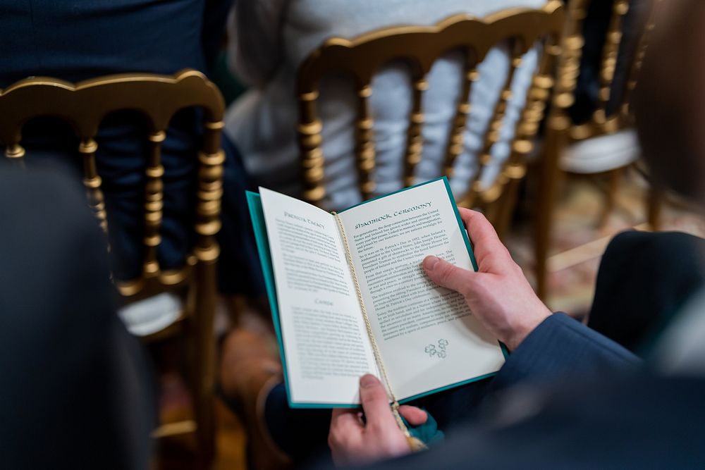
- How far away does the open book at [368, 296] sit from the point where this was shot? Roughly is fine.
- roughly 82 cm
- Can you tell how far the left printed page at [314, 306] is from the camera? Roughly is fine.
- roughly 78 cm
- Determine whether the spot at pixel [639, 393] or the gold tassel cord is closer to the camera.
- the spot at pixel [639, 393]
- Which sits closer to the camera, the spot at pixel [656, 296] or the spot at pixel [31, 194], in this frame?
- the spot at pixel [31, 194]
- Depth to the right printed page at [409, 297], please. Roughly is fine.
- roughly 82 cm
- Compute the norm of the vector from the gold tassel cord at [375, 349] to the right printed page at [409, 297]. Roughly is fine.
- roughly 5 cm
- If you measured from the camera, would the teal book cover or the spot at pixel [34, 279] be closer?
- the spot at pixel [34, 279]
